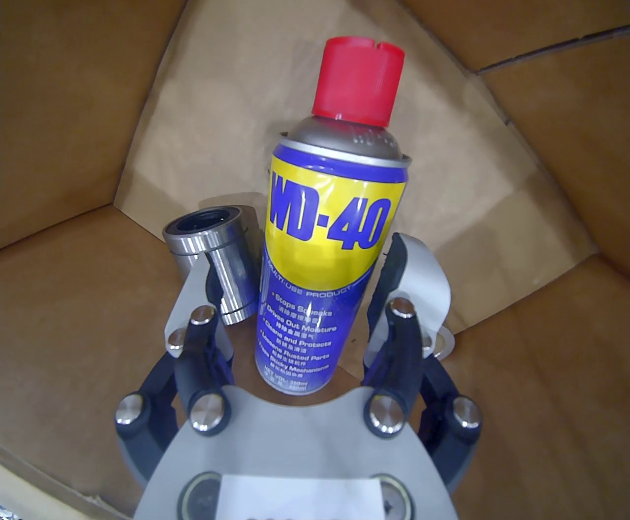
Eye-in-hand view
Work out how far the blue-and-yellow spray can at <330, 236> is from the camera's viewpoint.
roughly 3.9 inches
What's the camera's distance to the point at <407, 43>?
roughly 4.3 inches
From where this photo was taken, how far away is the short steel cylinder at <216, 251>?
roughly 5.5 inches
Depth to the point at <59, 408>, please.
roughly 3.9 inches
